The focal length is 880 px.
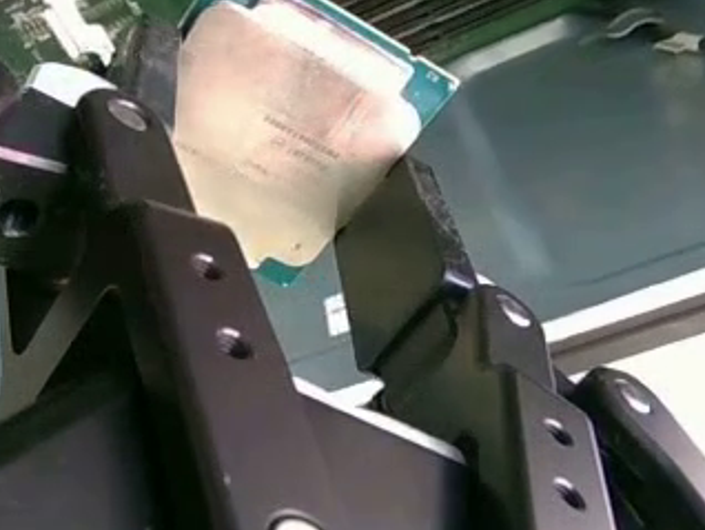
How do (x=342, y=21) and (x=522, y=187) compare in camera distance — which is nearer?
(x=342, y=21)

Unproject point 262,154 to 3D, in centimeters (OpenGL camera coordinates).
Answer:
(-1.5, 1.9, -14.8)

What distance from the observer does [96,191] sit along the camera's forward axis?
0.309 ft

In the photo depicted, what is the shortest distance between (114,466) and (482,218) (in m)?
0.208

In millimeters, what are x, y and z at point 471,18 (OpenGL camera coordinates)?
(42, 89, -322)

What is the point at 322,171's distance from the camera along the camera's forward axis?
0.497 ft

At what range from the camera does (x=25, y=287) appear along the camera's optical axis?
0.343 ft

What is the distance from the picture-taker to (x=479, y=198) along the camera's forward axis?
27.5 centimetres

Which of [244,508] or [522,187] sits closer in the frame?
[244,508]

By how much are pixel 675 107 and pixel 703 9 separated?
0.050m

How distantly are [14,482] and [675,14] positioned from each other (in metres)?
0.295

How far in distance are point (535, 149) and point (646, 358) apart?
0.281 ft

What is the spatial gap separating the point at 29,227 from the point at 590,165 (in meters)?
0.201

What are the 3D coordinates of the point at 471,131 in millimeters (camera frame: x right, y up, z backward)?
(39, 45, -304)

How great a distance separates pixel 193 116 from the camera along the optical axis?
14.2 centimetres

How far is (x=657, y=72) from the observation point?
0.958 ft

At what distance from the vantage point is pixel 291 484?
6.9cm

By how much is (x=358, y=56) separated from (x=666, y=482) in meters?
0.074

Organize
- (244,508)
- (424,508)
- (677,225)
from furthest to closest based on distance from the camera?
(677,225), (424,508), (244,508)

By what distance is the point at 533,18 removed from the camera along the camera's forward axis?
0.327 m

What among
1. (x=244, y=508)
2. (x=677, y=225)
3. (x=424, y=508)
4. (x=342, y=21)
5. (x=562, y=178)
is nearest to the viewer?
(x=244, y=508)

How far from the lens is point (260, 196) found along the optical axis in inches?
6.02

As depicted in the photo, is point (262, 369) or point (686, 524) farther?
point (686, 524)
